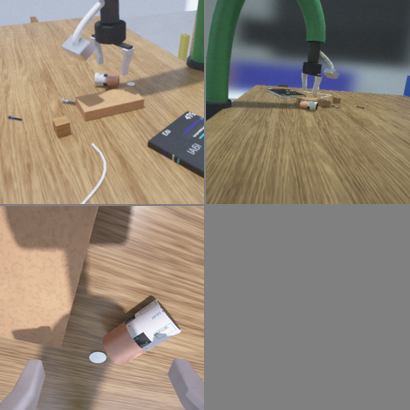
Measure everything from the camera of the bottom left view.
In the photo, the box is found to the left of the gripper.
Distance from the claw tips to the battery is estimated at 44 mm.
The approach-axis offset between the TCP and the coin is 62 mm.
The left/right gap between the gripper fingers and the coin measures 3 mm left.
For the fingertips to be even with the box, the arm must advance 38 mm.
